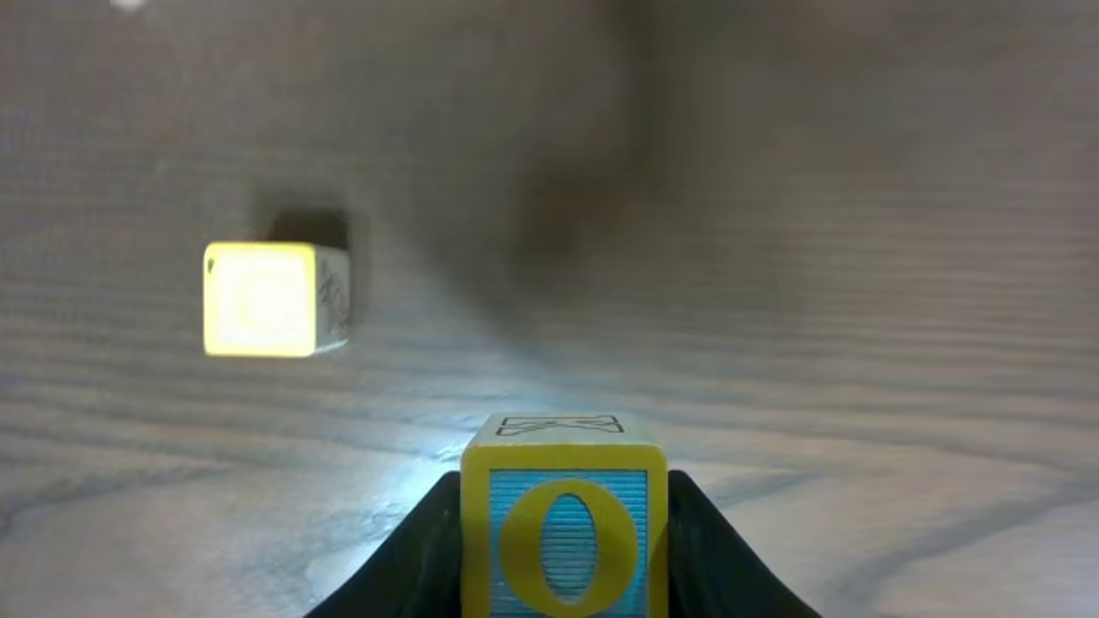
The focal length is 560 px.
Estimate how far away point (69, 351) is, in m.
0.177
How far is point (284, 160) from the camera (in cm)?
17.7
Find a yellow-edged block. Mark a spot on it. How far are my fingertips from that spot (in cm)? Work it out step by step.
Where the fingertips would meet: at (548, 507), depth ≈ 9.5 cm
Yellow-edged block: at (562, 472), depth ≈ 7.6 cm
Ahead = object depth - fingertip depth = 7.6 - 9.5 = -1.9 cm
Right of the fingertips ≈ 0.2 cm
Down from the fingertips ≈ -1.2 cm
Straight-line distance = √(ahead² + right² + down²) = √((-1.9)² + 0.2² + (-1.2)²) = 2.3 cm
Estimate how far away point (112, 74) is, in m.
0.174
